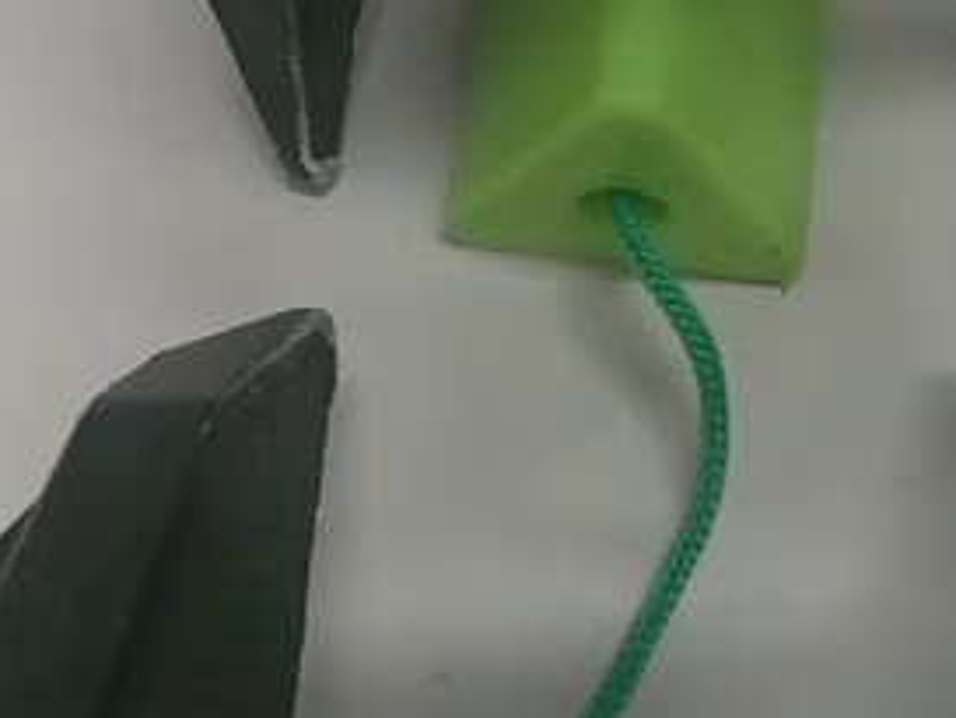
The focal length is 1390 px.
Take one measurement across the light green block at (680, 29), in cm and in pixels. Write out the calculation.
True span ≈ 3.1 cm
Opposite edges: (485, 4), (825, 49)
Span in pixels = √((825 − 485)² + (49 − 4)²) = 343 px
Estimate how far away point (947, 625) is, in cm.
10.4
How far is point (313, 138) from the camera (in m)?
0.117
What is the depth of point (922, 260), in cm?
11.8
